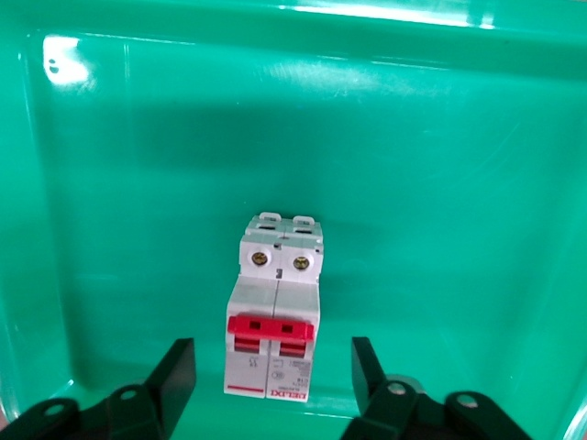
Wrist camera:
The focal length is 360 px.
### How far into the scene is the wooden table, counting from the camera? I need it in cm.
not found

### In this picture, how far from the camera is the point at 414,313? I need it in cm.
20.6 centimeters

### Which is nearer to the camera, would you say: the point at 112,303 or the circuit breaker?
the circuit breaker

